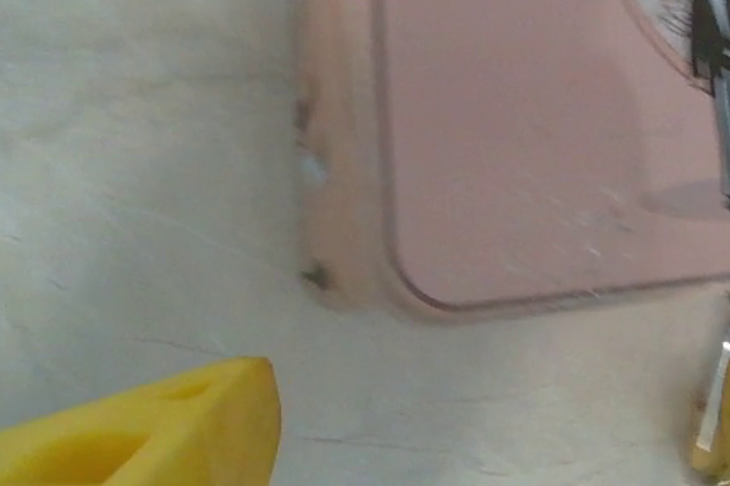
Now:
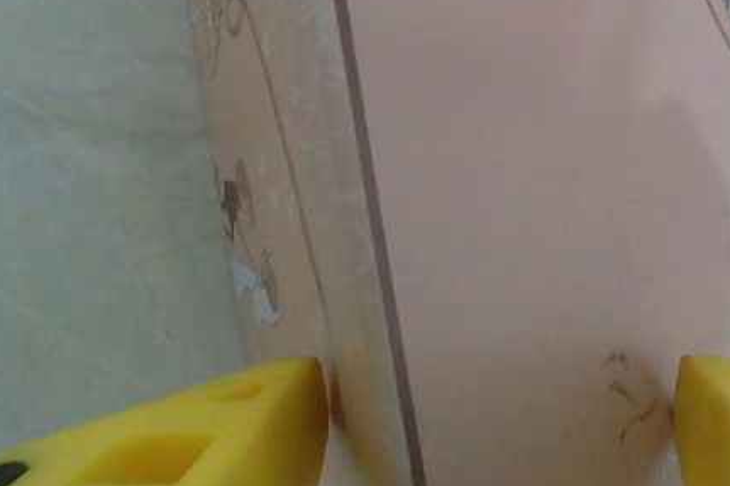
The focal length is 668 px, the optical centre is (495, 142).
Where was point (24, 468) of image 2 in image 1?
on the gripper
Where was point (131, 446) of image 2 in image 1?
on the gripper
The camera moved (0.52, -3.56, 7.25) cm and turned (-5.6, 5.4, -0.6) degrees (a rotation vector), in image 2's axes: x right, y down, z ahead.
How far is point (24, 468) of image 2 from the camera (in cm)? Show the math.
Same point in image 1: it moves with the camera, so can't triangulate
Depth by eye: about 6.2 cm
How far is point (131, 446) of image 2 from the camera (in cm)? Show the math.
Same point in image 1: it moves with the camera, so can't triangulate
Depth by eye: about 7.0 cm
